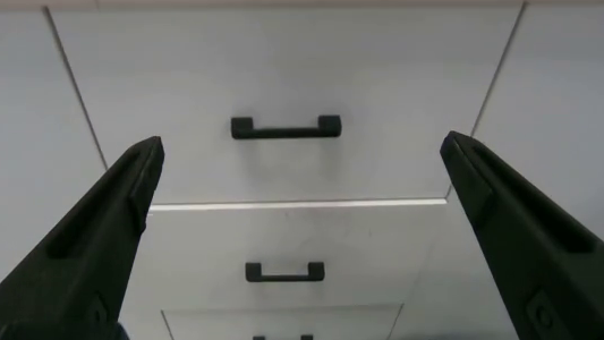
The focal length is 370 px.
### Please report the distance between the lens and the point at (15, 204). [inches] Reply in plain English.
The depth is 14.7in.

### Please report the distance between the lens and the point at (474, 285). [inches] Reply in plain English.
The depth is 21.4in.

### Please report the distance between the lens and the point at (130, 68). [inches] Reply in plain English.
The depth is 11.4in.

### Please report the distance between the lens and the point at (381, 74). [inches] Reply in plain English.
The depth is 12.5in.

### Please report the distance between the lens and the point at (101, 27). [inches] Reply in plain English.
The depth is 10.5in.

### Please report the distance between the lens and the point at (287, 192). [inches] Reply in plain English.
The depth is 15.6in.

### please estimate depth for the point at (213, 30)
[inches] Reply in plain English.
About 10.9in from the camera.

